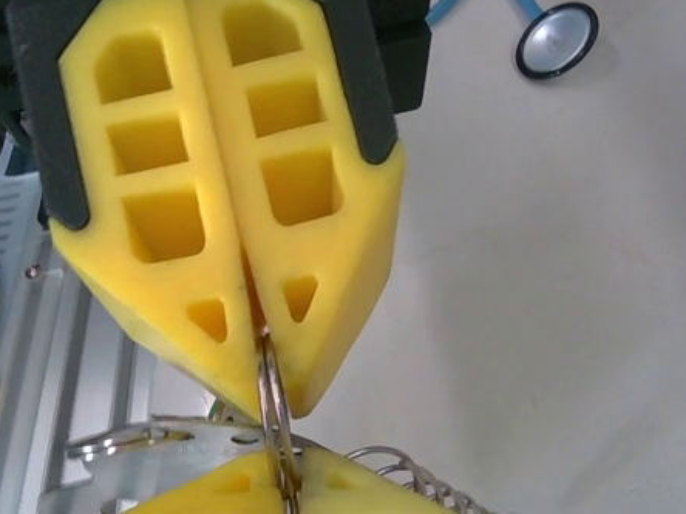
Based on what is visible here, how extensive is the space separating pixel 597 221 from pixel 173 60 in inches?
10.07

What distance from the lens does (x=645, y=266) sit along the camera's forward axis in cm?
28.0

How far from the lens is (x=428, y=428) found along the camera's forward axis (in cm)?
25.1

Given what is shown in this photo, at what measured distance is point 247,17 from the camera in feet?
0.294

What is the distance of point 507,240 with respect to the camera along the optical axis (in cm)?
29.8

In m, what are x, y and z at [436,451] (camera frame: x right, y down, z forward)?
(0.037, 0.078, 0.246)

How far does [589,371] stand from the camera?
25.6 centimetres

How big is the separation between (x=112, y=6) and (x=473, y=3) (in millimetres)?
359

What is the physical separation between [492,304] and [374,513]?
21.7 cm

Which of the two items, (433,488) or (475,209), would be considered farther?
(475,209)

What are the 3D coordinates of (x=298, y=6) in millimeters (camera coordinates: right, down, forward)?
(-6, -36, 88)

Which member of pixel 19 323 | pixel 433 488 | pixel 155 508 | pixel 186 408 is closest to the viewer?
pixel 155 508

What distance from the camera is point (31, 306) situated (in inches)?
12.29

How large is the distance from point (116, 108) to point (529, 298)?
230 mm

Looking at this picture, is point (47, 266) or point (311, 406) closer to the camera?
point (311, 406)

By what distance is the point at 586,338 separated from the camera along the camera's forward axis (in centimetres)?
26.4

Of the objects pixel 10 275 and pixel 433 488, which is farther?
pixel 10 275

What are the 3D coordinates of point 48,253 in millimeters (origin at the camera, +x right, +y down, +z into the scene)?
(-167, -2, 330)

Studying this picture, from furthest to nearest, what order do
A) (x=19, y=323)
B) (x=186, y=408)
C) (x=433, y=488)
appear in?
(x=19, y=323)
(x=186, y=408)
(x=433, y=488)

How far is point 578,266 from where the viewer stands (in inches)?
11.20

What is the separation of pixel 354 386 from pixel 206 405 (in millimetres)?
67

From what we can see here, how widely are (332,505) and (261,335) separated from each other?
23mm

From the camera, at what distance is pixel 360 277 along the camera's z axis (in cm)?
8.6
